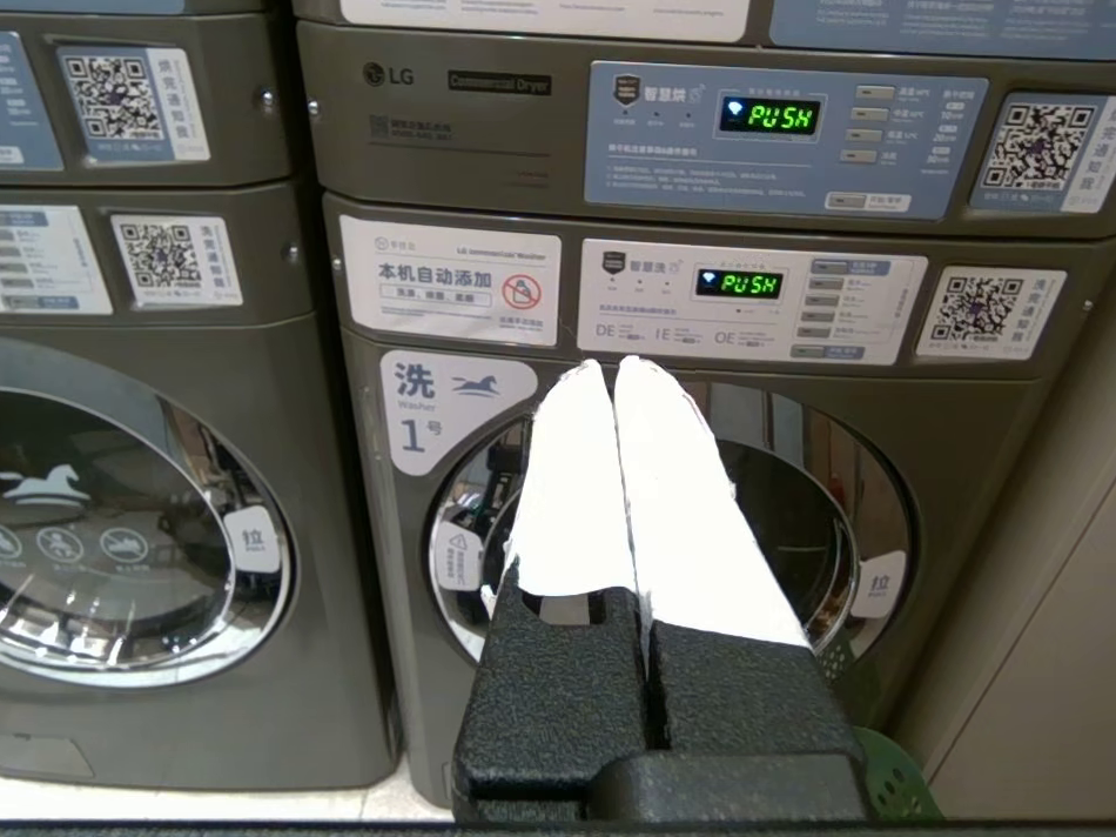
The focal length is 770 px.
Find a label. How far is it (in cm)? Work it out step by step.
Location: (443, 282)
Opposite edges: (345, 272), (557, 292)
Size in the image = √((557 − 345)² + (292 − 272)²) = 213 px
Physical size ≈ 19.0 cm
Depth = focal length × physical size / size in the image = 770 × 19.0 / 213 = 68.7 cm
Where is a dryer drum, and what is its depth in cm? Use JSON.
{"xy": [72, 523], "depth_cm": 89.1}
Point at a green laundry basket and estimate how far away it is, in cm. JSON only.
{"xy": [902, 799], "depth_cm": 97.1}
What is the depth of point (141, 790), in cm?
122.0
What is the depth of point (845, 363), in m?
0.68
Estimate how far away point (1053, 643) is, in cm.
88.8
